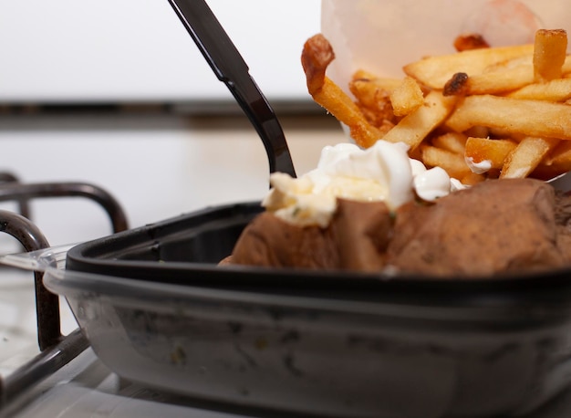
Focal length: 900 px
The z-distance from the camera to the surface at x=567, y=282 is 9 inches.
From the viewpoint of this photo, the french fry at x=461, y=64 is 13 inches away.
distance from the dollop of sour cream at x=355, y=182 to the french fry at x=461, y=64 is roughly 4 inches
